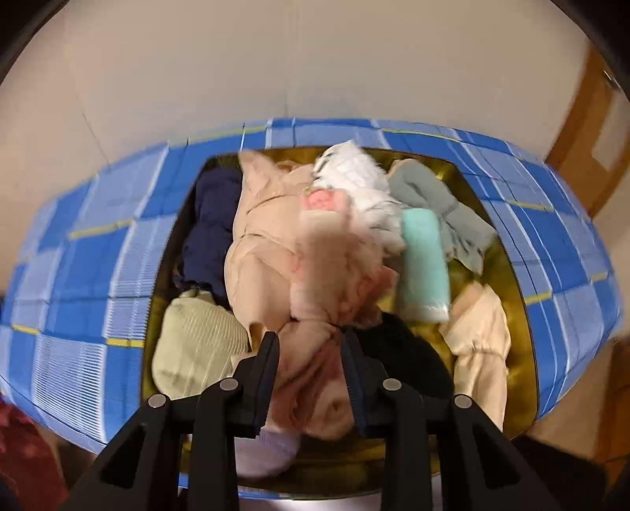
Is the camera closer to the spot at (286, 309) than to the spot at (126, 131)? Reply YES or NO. YES
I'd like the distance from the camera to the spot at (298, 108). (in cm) about 33.8 cm
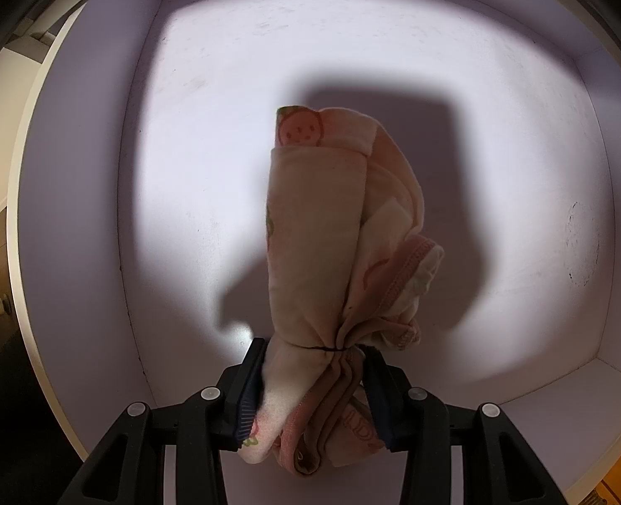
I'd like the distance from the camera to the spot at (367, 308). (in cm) about 7.3 cm
